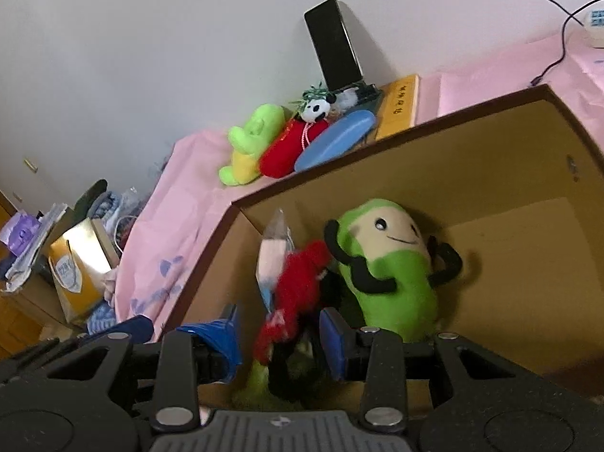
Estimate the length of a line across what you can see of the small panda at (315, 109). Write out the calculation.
Real size ≈ 6.5 cm
Edges: (299, 116), (333, 103)
Apparent size = √((333 − 299)² + (116 − 103)²) = 36 px
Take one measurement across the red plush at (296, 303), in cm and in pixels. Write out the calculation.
Real size ≈ 3.1 cm
Edges: (274, 296), (312, 309)
Apparent size = √((312 − 274)² + (309 − 296)²) = 40 px
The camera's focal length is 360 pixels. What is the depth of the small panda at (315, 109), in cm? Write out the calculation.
Distance = focal length × real size / apparent size = 360 × 6.5 / 36 = 65.0 cm
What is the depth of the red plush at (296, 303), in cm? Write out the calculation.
Distance = focal length × real size / apparent size = 360 × 3.1 / 40 = 27.9 cm
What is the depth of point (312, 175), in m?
0.325
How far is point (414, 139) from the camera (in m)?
0.269
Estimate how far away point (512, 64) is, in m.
0.437
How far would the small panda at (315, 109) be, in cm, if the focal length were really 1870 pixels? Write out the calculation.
Distance = focal length × real size / apparent size = 1870 × 6.5 / 36 = 337.6 cm
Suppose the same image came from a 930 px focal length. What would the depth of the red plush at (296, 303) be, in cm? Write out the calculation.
Distance = focal length × real size / apparent size = 930 × 3.1 / 40 = 72.1 cm
